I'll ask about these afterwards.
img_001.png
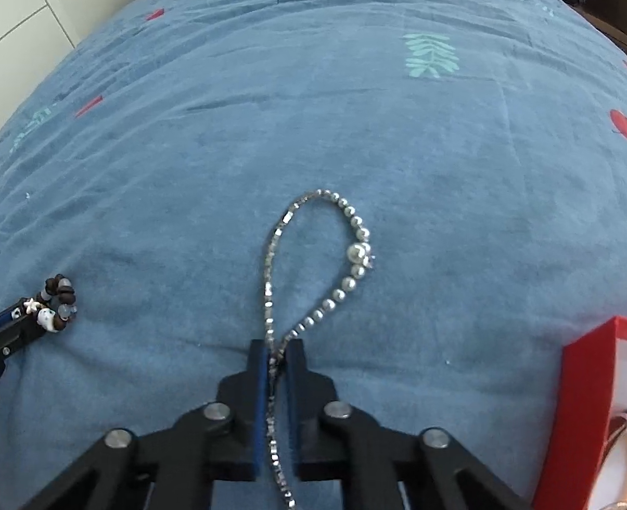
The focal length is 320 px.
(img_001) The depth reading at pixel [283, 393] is eleven centimetres.
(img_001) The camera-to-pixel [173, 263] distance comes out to fourteen centimetres.
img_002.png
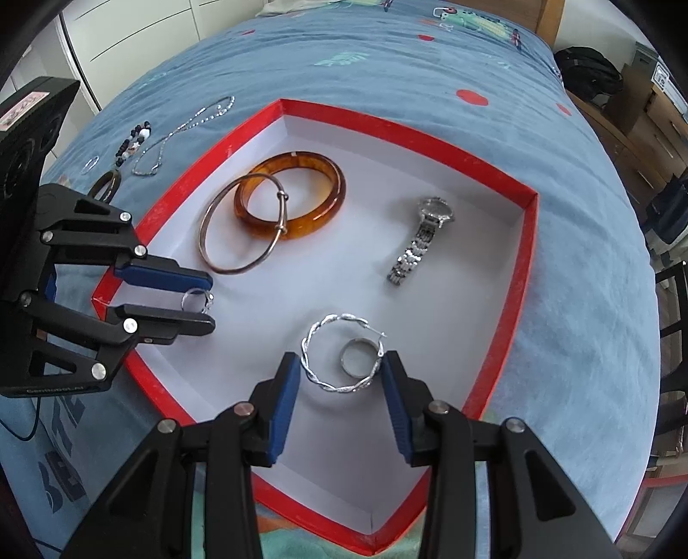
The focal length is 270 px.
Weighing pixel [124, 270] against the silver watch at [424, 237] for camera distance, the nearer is pixel [124, 270].
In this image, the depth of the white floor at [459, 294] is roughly fourteen centimetres.
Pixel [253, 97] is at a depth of twenty-three centimetres.
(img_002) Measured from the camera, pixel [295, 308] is fourteen centimetres away.
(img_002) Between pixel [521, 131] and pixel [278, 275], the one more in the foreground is pixel [278, 275].
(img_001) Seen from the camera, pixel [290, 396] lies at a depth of nine centimetres.
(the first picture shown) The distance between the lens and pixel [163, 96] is twenty-three centimetres.
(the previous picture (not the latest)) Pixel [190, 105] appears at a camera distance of twenty-one centimetres.
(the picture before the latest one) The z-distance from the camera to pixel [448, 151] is sixteen centimetres.
